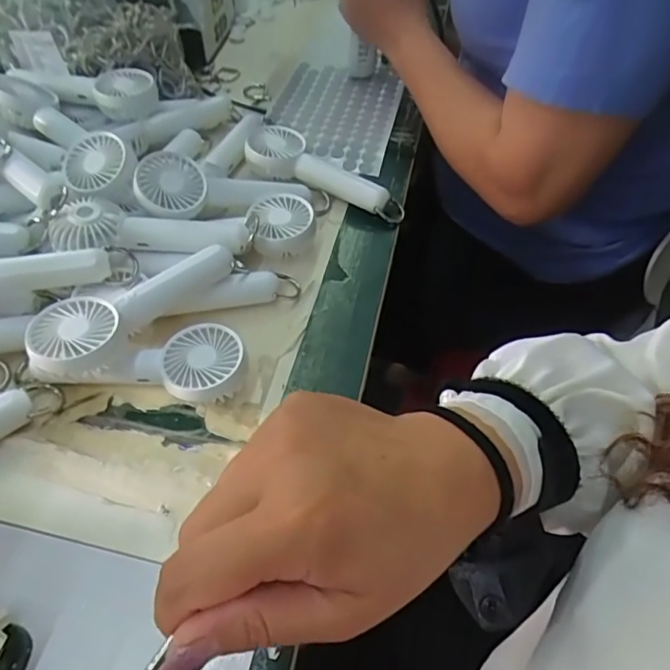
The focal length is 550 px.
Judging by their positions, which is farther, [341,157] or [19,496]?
[341,157]

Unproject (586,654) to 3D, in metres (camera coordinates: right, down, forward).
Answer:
(0.097, 0.123, 0.211)

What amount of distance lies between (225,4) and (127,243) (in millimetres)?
410

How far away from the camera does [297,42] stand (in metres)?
0.744

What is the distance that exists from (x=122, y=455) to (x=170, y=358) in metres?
0.069

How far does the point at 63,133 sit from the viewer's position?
1.599ft

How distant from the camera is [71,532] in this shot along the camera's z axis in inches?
12.88

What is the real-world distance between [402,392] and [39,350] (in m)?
0.882

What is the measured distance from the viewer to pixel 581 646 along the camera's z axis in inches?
8.40

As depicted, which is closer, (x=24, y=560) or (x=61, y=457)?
(x=24, y=560)

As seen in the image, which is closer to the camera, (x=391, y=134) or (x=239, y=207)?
(x=239, y=207)

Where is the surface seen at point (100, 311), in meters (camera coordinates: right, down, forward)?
(-0.152, -0.015, 0.357)

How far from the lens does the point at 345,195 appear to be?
19.68 inches

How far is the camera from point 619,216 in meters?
0.550

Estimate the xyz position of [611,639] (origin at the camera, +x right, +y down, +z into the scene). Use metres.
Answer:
(0.105, 0.116, 0.208)

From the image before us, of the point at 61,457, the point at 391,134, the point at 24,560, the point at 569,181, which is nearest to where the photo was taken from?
the point at 24,560

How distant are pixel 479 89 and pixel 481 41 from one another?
0.044 meters

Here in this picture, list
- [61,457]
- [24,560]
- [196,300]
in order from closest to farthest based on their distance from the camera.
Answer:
1. [24,560]
2. [61,457]
3. [196,300]

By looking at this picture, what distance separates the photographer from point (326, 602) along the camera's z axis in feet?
0.574

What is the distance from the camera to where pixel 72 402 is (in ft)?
1.242

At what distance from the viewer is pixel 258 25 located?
0.713m

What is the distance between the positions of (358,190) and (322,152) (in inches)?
3.63

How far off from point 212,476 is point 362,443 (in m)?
0.184
